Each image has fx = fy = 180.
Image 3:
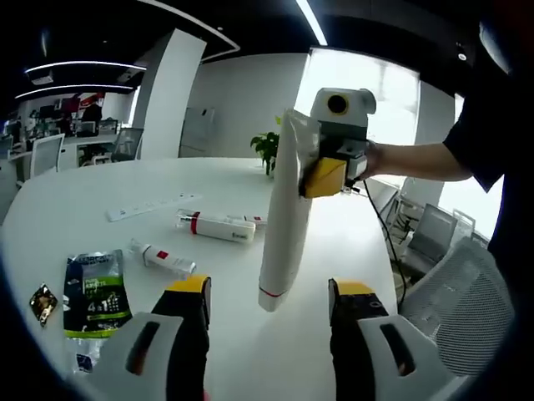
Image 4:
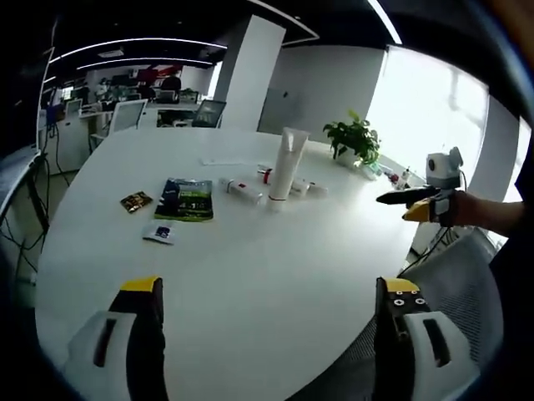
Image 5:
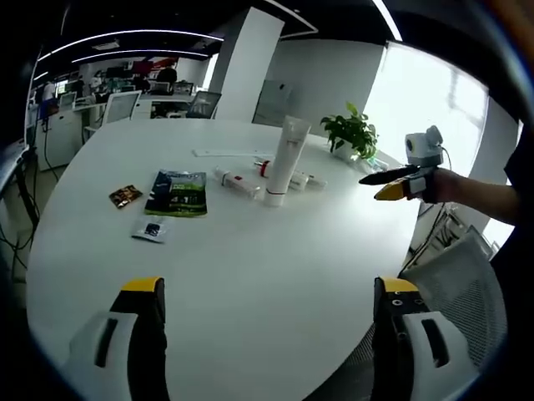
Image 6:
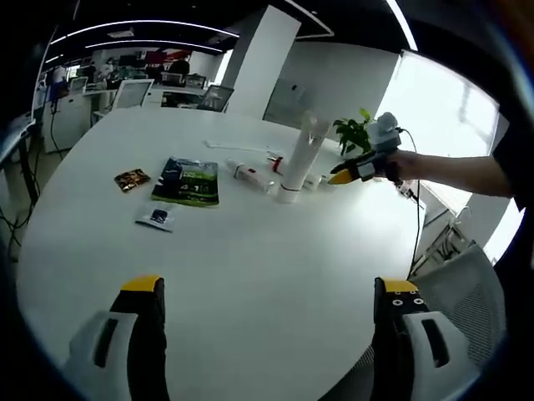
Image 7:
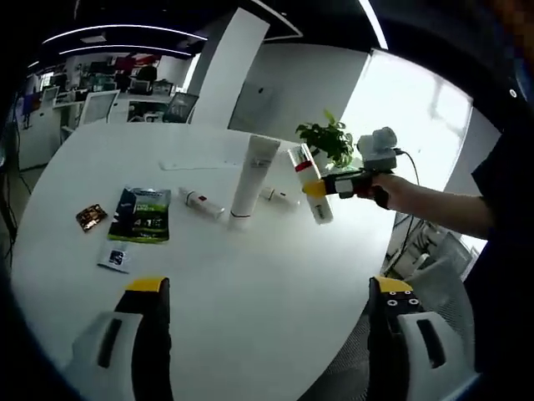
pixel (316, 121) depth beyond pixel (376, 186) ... 224.4 cm
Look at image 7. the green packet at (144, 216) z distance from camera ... 26.9 cm
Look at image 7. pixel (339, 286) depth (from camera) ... 30.7 cm
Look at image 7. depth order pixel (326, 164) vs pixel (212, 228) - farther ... Pixel (326, 164)
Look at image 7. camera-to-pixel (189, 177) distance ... 44.2 cm
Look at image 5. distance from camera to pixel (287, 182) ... 35.4 cm
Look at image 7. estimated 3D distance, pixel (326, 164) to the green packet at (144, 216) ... 96.6 cm
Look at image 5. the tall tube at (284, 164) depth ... 32.7 cm
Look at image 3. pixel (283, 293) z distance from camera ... 15.0 cm
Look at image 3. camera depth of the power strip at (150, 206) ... 37.3 cm
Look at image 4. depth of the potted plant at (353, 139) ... 94.3 cm
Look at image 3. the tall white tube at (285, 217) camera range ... 11.8 cm
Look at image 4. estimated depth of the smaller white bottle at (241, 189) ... 39.7 cm
